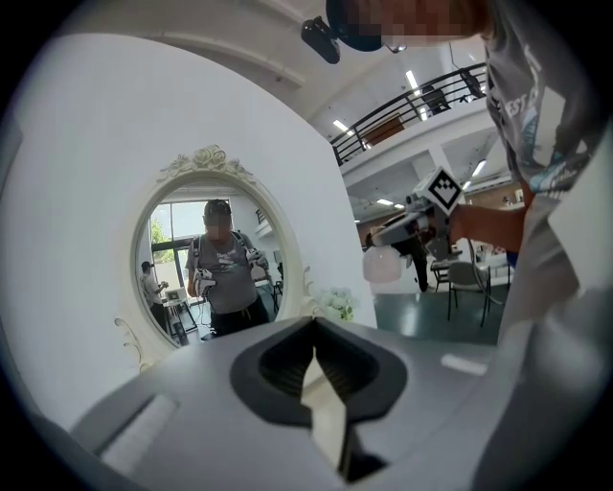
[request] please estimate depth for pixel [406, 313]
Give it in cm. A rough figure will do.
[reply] 190 cm
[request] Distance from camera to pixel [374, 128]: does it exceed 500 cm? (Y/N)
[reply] N
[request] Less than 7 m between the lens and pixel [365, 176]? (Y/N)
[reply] Y
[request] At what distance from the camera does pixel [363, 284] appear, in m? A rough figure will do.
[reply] 0.89 m
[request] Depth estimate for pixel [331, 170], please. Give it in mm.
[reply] 953 mm
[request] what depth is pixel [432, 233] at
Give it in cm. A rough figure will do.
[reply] 21 cm
